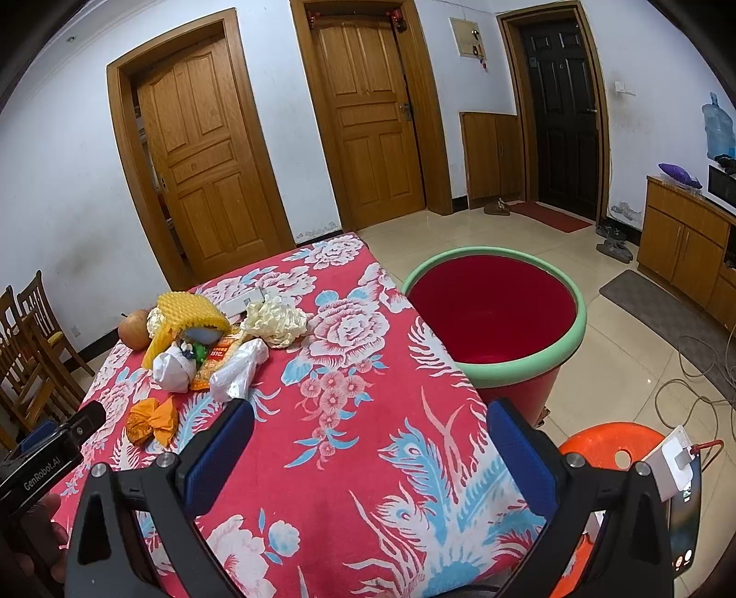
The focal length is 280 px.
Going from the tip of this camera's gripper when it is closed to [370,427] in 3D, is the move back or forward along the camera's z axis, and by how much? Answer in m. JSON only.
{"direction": "forward", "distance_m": 0.068}

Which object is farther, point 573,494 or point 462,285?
point 462,285

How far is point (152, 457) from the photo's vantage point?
19.0 cm

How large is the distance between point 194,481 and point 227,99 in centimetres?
223.0

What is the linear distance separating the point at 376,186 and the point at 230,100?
4.473ft

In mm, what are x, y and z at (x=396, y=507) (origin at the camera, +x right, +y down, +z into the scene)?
(17, 115, 145)

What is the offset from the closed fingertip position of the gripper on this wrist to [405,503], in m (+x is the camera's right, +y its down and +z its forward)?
(0.021, 0.076, 0.016)

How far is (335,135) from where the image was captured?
1.707 m

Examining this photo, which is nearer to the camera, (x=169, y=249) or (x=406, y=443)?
(x=406, y=443)

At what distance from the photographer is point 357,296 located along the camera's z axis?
13.73 inches

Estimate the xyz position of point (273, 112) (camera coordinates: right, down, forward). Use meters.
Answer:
(-0.607, -1.318, 1.371)

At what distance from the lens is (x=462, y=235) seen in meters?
1.840

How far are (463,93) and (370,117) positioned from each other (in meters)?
0.824

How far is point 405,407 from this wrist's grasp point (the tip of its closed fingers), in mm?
87

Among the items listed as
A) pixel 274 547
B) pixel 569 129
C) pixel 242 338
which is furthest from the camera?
pixel 569 129

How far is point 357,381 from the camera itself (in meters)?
0.238

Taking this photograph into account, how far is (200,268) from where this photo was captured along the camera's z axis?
6.525 ft

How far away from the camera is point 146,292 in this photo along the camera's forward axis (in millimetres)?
1593

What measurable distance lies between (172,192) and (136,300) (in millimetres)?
857

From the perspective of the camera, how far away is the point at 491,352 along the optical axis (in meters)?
0.500

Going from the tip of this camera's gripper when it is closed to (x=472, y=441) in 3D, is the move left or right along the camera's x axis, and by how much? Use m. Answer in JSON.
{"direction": "right", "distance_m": 0.069}

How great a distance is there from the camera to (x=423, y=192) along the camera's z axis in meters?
2.360

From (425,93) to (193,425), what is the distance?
95.05 inches

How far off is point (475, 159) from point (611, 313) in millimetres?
1743

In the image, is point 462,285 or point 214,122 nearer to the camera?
point 462,285

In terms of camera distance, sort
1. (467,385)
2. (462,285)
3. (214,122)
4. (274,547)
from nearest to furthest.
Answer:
(274,547), (467,385), (462,285), (214,122)

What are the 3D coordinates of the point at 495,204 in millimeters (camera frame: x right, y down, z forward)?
(1103, -1011, 2149)
